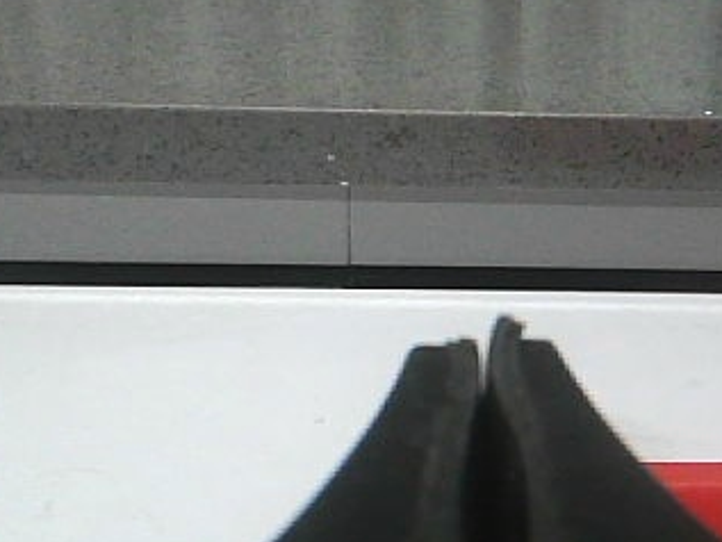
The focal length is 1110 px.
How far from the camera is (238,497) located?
434mm

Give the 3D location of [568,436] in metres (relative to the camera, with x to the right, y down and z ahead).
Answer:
(0.018, 0.014, 0.098)

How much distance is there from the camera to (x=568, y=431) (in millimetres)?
99

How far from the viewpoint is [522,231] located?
1.856 ft

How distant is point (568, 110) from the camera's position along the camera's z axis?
0.53m

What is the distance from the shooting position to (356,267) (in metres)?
0.59

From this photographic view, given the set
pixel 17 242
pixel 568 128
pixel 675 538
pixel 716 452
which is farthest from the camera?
pixel 17 242

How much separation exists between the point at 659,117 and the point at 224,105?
0.21 metres

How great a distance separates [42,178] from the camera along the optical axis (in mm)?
563

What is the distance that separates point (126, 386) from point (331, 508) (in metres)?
0.43

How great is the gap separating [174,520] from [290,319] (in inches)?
5.73

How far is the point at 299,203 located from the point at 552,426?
1.540 ft

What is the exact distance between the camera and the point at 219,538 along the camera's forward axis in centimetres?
41.4

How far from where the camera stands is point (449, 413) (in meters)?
0.11

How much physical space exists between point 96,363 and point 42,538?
0.11 meters

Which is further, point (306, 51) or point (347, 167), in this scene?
point (306, 51)

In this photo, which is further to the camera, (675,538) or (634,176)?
(634,176)

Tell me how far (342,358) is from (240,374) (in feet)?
0.15

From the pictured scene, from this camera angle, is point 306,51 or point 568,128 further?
point 306,51

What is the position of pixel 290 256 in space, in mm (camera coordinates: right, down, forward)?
(-36, -8, 584)

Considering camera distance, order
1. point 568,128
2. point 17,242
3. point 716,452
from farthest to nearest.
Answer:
point 17,242 → point 568,128 → point 716,452

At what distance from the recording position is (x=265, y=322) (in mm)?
548

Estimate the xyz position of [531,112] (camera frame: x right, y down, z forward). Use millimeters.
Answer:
(82, -76, 531)
